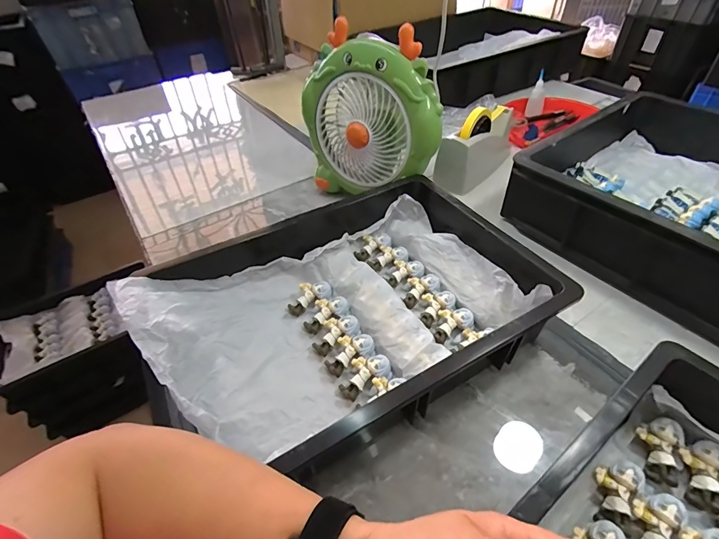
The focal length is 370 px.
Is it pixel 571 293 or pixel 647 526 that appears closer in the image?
pixel 647 526

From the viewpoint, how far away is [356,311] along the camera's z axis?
1.637 ft

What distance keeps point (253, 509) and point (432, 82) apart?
1.785 feet

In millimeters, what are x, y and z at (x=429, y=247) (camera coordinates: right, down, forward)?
(103, -33, 552)

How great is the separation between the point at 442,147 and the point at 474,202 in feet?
0.392

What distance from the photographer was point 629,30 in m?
1.978

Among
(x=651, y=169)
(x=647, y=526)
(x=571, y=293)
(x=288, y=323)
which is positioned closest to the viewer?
(x=647, y=526)

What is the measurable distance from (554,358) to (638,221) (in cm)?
20.5

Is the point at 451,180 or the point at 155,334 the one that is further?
the point at 451,180

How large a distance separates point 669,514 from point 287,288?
1.562 ft

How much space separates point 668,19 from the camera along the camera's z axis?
71.92 inches

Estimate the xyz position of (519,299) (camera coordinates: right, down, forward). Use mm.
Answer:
(192, 36, 450)

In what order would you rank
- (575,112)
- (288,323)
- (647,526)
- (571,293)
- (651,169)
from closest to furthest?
(647,526)
(571,293)
(288,323)
(651,169)
(575,112)

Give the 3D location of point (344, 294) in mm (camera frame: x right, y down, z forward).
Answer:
(-20, 35, 524)

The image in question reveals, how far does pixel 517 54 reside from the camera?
3.212ft

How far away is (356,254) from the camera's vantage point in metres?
0.586

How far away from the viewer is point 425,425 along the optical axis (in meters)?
0.408

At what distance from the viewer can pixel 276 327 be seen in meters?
0.506

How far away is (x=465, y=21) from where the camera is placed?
133.4 cm

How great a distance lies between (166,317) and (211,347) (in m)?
0.061

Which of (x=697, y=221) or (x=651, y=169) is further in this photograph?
(x=651, y=169)

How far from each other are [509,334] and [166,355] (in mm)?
358

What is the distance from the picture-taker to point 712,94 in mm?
1736
